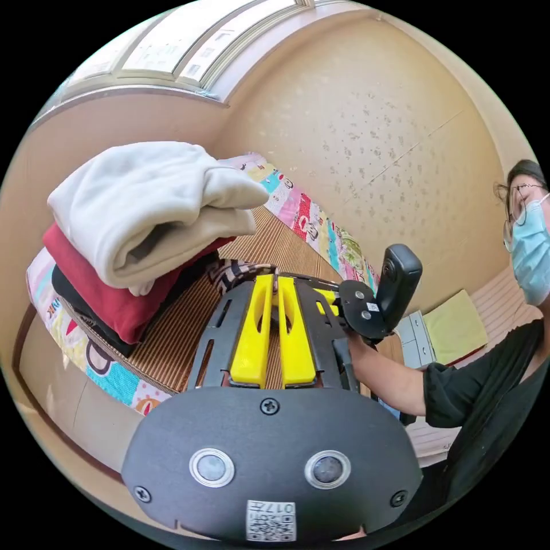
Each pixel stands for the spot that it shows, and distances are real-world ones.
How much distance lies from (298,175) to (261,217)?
0.91m

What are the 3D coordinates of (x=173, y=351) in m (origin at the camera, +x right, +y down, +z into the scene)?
(-0.226, 0.152, 0.288)

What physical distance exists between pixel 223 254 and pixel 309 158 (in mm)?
1282

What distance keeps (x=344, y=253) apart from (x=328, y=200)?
1.811ft

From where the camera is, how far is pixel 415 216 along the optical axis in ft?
4.02

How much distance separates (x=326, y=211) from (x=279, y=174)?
0.58 meters

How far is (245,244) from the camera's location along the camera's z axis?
58.8cm

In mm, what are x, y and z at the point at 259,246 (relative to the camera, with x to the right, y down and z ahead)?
(-73, -141, 635)

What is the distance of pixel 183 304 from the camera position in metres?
0.35

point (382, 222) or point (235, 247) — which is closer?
point (235, 247)

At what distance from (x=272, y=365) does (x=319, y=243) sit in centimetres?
84.6

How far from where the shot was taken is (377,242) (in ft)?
5.08

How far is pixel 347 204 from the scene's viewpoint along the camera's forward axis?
1.37 meters

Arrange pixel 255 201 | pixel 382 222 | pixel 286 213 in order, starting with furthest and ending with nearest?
pixel 382 222 > pixel 286 213 > pixel 255 201

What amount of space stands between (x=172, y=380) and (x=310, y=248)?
2.852 feet

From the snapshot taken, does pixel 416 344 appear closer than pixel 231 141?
No

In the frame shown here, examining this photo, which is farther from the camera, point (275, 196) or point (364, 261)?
point (364, 261)

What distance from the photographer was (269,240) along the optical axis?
69.6 centimetres

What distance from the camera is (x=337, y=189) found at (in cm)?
130.3

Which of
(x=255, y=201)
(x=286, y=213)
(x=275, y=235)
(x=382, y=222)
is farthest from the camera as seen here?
(x=382, y=222)

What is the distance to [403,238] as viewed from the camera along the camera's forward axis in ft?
4.67

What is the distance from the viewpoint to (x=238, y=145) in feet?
3.87

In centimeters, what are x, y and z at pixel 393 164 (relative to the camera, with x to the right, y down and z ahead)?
(102.0, -103.1, 98.0)
